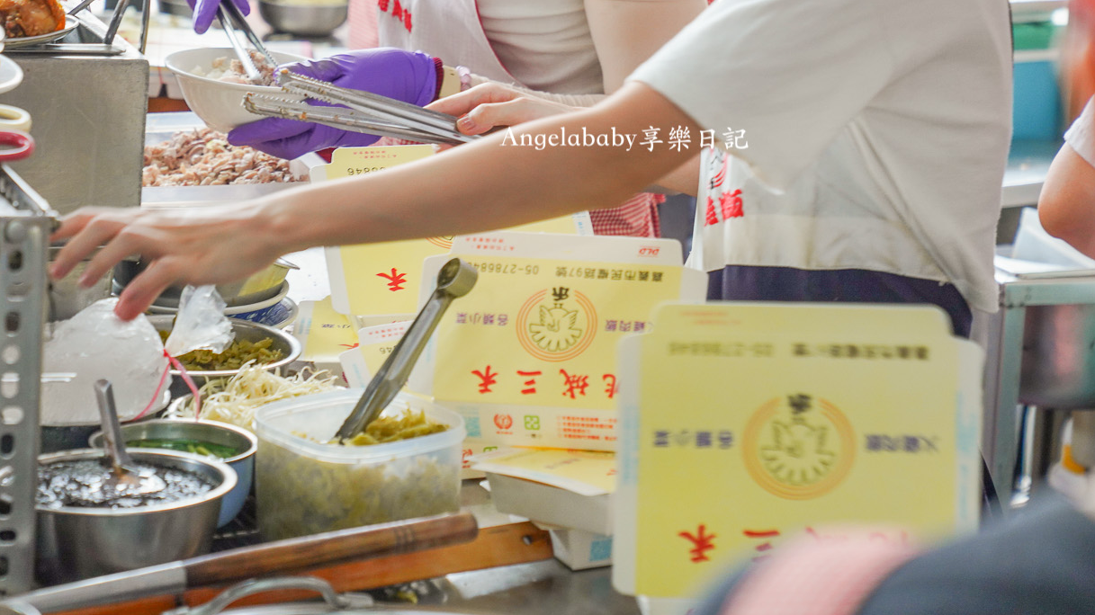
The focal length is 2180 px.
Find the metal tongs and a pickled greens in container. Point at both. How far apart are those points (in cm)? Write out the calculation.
Metal tongs: pixel (353, 110), depth ≈ 184.2 cm
Pickled greens in container: pixel (353, 471), depth ≈ 147.7 cm
Offset in the image plane ≈ 24.8 cm
Depth offset = 184.2 - 147.7 = 36.5 cm
Distance = sqrt(offset in the image plane^2 + depth offset^2) = sqrt(24.8^2 + 36.5^2) = 44.1 cm
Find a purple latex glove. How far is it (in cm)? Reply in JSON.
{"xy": [354, 75], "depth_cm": 203.7}
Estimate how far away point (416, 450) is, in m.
1.487
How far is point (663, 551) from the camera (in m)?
1.292
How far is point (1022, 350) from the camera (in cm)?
268.4
